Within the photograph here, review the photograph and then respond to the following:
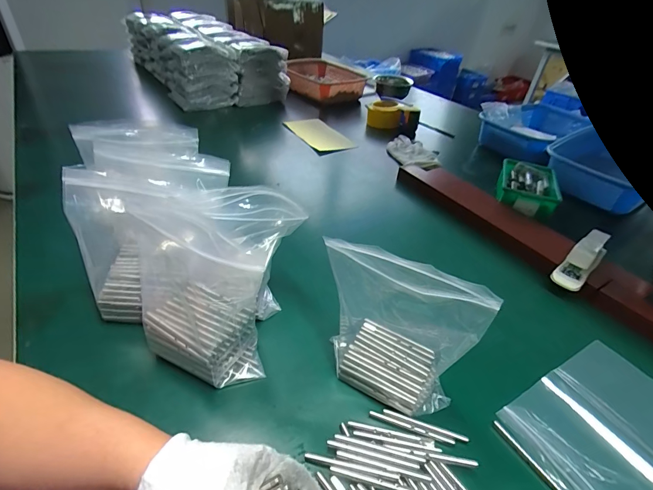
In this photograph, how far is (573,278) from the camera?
1.528 feet

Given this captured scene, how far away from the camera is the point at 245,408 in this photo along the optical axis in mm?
331

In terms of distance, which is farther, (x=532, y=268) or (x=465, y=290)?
(x=532, y=268)

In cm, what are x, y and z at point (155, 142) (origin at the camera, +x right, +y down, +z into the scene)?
(-21.2, -12.7, 42.9)

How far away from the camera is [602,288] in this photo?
464 mm

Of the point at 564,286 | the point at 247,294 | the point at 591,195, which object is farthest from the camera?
the point at 591,195

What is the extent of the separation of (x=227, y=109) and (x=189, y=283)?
80.7 centimetres

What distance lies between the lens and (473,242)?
579mm

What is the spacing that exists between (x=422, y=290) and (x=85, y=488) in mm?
272

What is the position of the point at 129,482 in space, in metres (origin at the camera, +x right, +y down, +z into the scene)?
(-0.128, 0.154, 0.226)

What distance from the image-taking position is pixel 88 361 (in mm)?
366

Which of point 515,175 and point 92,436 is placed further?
point 515,175

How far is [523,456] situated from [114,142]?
0.541 m

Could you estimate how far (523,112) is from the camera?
0.924 metres

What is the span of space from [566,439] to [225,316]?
13.51 inches

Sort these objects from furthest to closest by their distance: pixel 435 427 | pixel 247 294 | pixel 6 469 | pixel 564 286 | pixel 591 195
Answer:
1. pixel 591 195
2. pixel 564 286
3. pixel 247 294
4. pixel 435 427
5. pixel 6 469

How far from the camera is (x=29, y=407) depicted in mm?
254

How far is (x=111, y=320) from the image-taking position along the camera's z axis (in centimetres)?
39.4

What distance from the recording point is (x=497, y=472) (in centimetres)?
30.3

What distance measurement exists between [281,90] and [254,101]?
0.084 m

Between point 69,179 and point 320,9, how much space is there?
1.038 m

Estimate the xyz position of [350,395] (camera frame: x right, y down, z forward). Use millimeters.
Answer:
(23, 149, 344)

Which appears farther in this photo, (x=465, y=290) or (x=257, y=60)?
(x=257, y=60)
